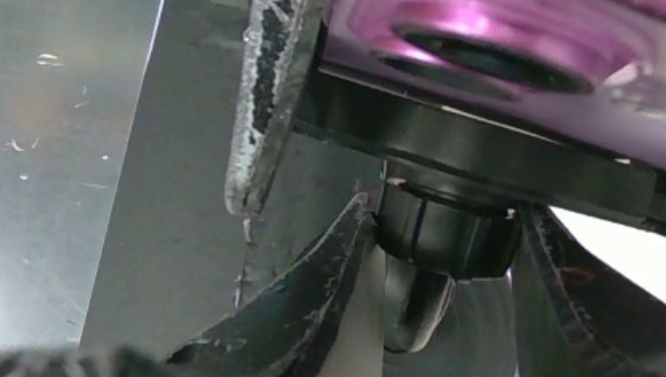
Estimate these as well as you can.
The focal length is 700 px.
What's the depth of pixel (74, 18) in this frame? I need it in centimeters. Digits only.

38.5

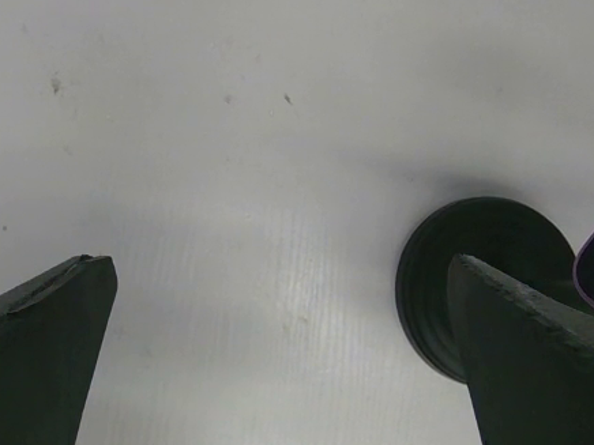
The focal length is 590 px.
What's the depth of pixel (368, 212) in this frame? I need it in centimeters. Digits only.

31.8

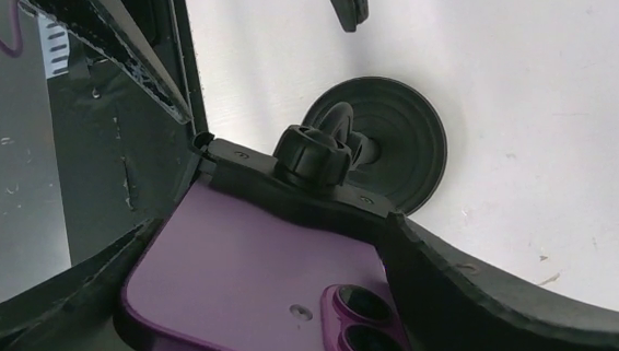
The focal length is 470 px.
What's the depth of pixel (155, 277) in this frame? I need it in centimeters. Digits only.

10.3

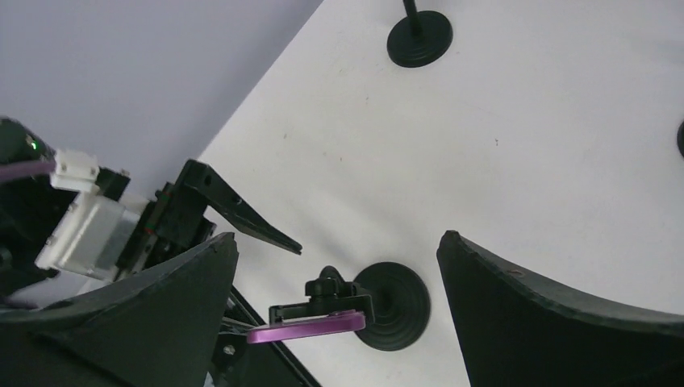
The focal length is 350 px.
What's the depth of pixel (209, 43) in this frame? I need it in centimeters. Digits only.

66.1

